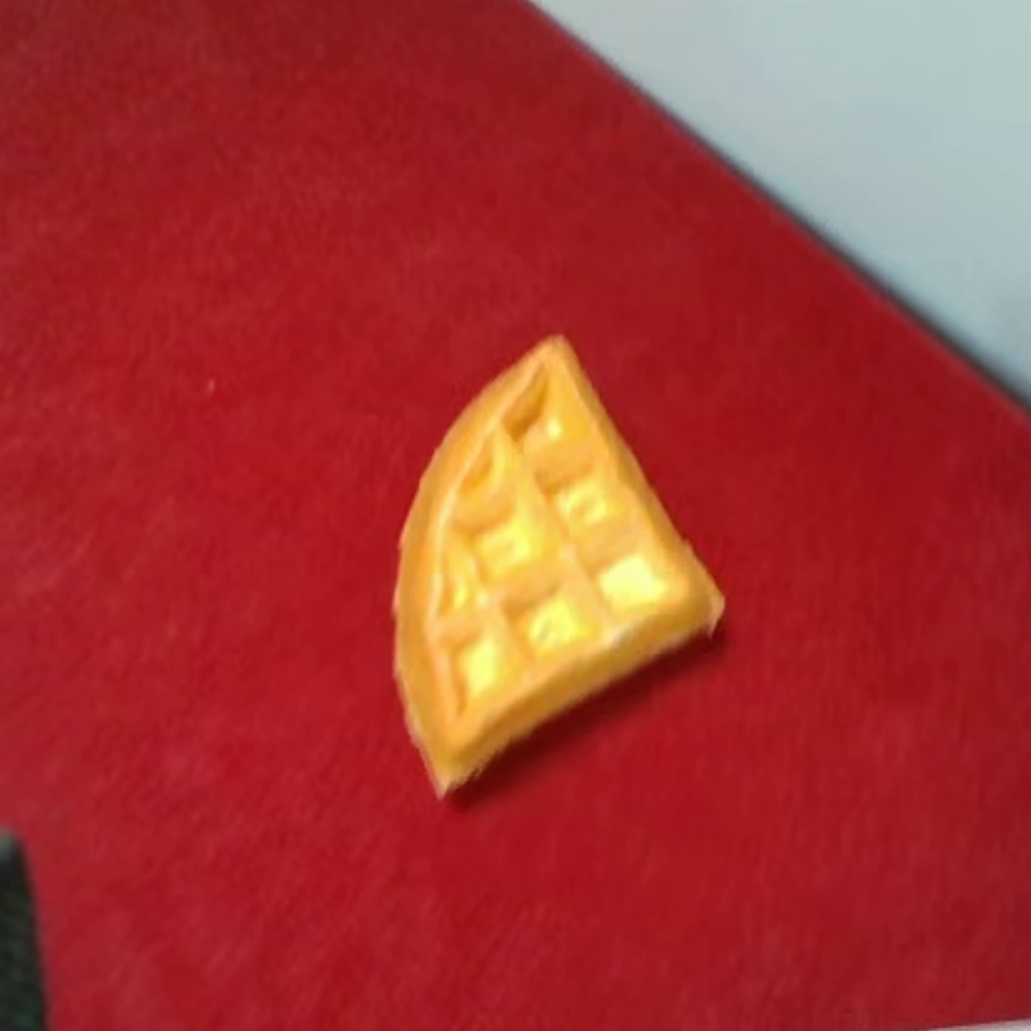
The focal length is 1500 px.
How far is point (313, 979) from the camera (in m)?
0.373
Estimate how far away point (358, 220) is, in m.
0.408
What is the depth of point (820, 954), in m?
0.393
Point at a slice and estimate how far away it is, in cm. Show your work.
Pixel: (550, 577)
Opposite edges: (399, 626), (641, 477)
Size in pixels = √((641 − 399)² + (626 − 477)²) = 284 px
True size ≈ 7.0 cm
Distance from the camera = focal length × true size ÷ size in pixels = 1500 × 7.0 ÷ 284 = 37.0 cm
